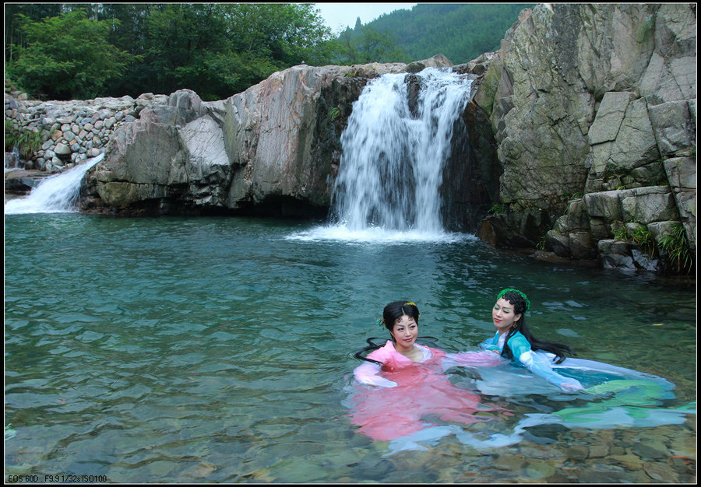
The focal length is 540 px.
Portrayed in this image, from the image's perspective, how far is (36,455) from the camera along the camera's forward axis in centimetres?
352

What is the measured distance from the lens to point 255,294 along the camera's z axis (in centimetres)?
793

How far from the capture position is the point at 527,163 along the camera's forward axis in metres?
11.0

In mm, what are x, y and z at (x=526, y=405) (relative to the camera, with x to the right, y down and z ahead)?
(1351, 1243, 4102)

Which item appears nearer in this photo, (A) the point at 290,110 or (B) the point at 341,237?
(B) the point at 341,237

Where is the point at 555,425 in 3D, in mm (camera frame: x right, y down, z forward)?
(1427, 1270, 3725)

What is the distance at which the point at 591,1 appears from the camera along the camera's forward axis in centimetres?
1006

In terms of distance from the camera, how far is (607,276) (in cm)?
880

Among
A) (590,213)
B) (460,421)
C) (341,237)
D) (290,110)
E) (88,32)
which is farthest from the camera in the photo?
(88,32)

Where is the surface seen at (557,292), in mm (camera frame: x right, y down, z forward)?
(3041, 727, 7879)

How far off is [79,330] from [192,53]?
91.6 ft

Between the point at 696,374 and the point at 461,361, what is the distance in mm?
2038

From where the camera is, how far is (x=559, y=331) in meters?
6.20

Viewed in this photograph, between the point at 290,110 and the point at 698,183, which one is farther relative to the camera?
the point at 290,110

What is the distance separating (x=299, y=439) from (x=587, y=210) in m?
7.90

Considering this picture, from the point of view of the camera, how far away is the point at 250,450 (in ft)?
11.7

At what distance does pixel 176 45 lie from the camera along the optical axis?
31.3 meters

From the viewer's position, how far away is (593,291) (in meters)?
7.93

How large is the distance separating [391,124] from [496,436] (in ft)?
42.1

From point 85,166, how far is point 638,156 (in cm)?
1929

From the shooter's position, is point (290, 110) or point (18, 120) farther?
point (18, 120)

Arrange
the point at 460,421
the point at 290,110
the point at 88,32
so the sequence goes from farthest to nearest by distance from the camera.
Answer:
the point at 88,32 → the point at 290,110 → the point at 460,421

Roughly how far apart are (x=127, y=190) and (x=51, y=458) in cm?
1616
